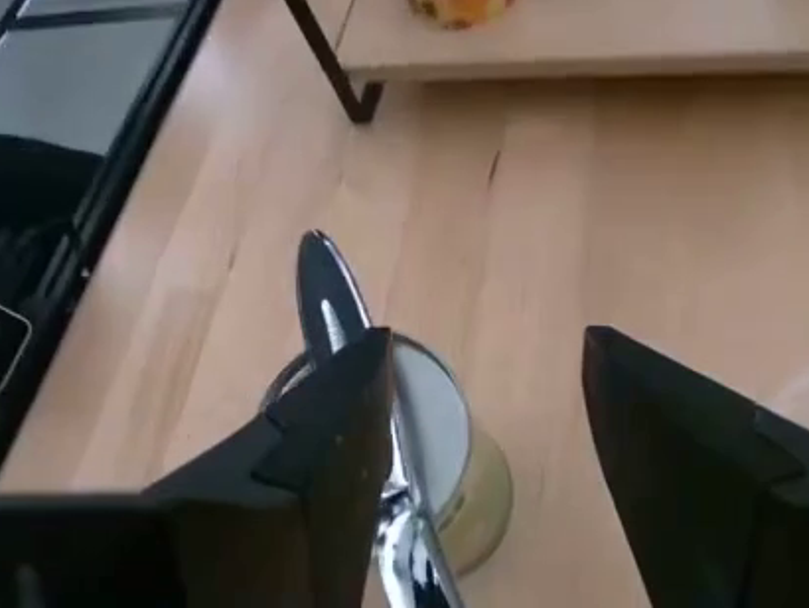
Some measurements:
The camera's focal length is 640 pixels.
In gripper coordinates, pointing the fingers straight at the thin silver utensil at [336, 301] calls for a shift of 1.7 inches left and 1.0 inches down.
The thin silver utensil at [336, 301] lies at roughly 7.6 inches from the camera.
